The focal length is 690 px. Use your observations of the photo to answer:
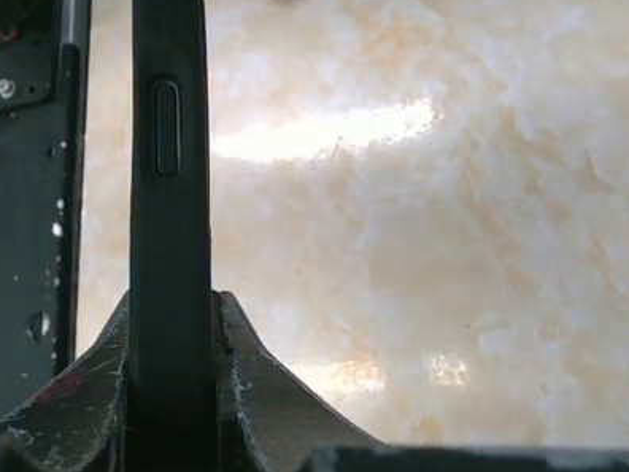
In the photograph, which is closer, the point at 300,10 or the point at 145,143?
the point at 145,143

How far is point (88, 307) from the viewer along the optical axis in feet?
1.398

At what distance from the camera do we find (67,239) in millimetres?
443

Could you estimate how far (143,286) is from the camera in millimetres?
98

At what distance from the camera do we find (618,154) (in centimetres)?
38.4

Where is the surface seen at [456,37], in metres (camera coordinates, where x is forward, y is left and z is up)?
(0.421, -0.082, 0.118)

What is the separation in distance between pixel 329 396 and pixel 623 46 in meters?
0.248

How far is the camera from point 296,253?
1.335 feet

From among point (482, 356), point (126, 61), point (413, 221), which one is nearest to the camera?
point (482, 356)

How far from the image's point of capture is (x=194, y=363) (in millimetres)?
95

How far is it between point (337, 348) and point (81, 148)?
0.752 ft

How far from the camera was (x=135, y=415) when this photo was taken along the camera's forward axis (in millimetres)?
92

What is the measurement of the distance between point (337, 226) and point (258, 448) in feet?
1.106

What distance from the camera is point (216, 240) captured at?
42.0cm

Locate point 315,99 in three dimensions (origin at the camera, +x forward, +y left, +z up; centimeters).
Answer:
(43.1, 0.1, 8.5)

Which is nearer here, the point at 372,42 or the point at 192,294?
the point at 192,294

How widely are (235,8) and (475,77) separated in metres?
0.166

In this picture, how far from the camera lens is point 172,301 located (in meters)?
0.098

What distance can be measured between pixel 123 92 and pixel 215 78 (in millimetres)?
69

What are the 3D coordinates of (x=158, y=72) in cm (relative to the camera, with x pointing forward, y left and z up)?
(11.0, 2.6, 2.7)

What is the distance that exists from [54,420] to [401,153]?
0.348 meters

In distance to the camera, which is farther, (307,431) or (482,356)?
(482,356)

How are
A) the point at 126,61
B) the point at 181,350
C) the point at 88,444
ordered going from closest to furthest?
the point at 88,444 < the point at 181,350 < the point at 126,61
